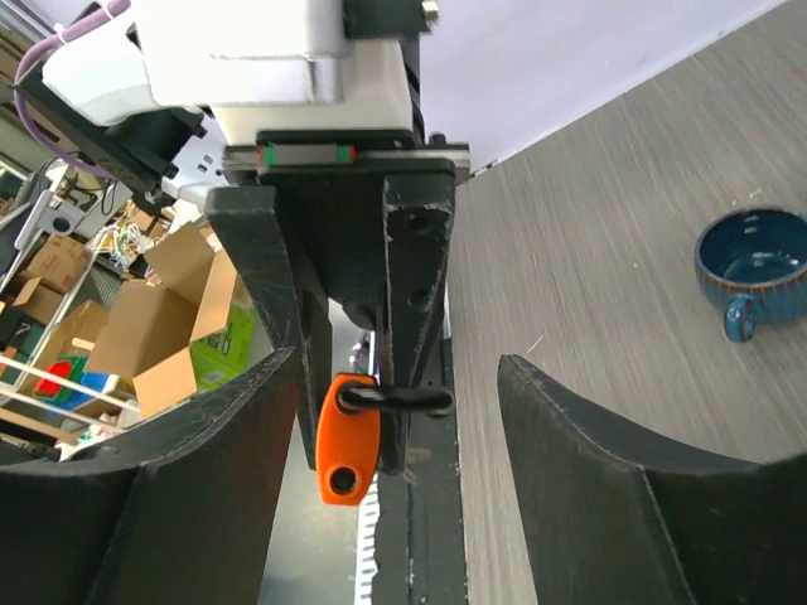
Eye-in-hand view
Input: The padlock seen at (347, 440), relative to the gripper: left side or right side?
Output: left
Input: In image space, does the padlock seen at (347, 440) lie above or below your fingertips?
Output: below
